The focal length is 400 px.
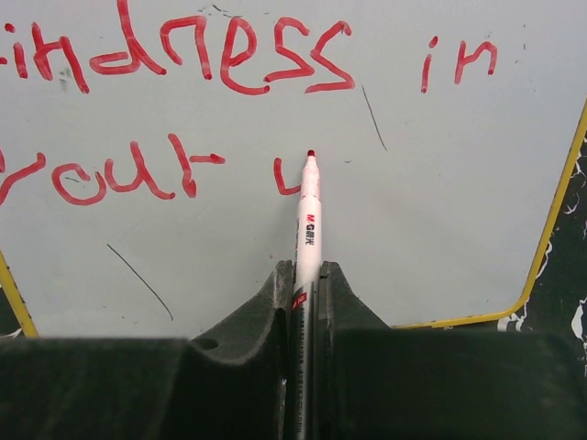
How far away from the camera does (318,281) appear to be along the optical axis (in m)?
0.122

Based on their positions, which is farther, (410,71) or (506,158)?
(506,158)

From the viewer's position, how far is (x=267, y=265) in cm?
21.3

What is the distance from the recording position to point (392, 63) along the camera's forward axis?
169 mm

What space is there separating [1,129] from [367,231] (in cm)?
16.5

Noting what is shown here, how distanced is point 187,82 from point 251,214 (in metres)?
0.066

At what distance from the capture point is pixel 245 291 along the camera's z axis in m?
0.220

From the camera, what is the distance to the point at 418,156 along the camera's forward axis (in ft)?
0.627

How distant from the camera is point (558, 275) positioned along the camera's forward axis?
294 millimetres

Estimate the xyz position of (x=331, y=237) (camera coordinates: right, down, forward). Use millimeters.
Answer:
(20, 9, 209)

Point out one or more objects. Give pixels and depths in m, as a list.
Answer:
- board (455, 212): 0.209 m
- white marker (308, 212): 0.155 m

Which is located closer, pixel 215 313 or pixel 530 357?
pixel 530 357

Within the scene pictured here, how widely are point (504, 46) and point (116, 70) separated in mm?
164

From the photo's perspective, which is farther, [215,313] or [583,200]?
[583,200]

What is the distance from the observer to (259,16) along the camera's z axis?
0.157 meters

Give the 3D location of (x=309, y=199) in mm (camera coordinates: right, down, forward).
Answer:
(7, -8, 161)

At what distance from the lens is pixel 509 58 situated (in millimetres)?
172

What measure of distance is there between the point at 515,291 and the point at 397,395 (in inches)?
9.98
